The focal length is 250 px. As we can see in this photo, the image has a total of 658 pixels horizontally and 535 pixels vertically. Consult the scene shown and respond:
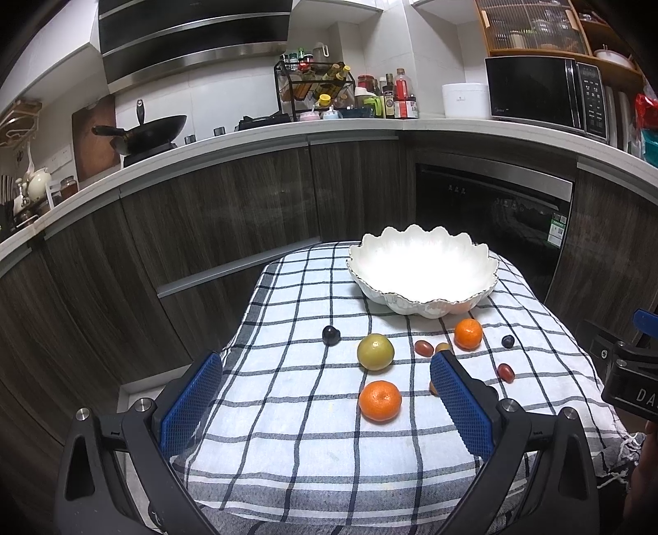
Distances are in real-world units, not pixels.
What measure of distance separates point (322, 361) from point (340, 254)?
1.090 feet

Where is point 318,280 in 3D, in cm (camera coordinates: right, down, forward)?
(-1.5, -0.1, 52.5)

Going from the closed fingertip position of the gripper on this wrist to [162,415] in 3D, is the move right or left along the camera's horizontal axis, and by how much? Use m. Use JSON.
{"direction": "left", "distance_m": 0.052}

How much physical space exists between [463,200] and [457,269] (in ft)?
1.220

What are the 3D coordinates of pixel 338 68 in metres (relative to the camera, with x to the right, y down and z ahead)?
(0.060, -0.961, 0.843)

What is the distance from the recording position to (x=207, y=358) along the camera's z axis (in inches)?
3.68

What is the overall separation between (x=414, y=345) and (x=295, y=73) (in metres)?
1.158

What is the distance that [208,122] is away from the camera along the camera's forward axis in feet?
3.102

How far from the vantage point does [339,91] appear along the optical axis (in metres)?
0.983

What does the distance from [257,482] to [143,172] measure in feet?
2.353

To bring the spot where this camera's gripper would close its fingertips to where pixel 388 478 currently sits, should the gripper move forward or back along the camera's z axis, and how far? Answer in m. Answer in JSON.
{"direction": "forward", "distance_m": 0.056}

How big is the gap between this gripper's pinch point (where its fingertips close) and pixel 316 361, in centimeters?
22.5

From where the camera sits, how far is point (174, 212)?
24.15 inches

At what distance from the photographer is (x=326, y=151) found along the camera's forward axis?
73.2 cm

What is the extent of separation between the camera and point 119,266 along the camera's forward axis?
1.913ft

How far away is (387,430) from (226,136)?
2.375ft

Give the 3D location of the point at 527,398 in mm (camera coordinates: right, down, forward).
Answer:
(258, 150, 218)

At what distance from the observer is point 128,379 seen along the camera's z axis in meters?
0.740

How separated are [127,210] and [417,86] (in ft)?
3.825

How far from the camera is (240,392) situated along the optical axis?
0.979 feet

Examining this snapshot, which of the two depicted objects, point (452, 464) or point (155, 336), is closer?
point (452, 464)

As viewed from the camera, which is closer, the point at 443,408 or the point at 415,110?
the point at 443,408

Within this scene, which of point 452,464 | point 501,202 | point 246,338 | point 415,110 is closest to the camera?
point 452,464

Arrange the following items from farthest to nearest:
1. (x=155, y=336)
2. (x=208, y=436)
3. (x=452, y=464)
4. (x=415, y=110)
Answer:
(x=415, y=110) → (x=155, y=336) → (x=208, y=436) → (x=452, y=464)

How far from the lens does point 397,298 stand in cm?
34.4

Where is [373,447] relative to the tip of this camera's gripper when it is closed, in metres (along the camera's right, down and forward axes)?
(0.050, 0.141, 0.090)

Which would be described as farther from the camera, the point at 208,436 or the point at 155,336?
the point at 155,336
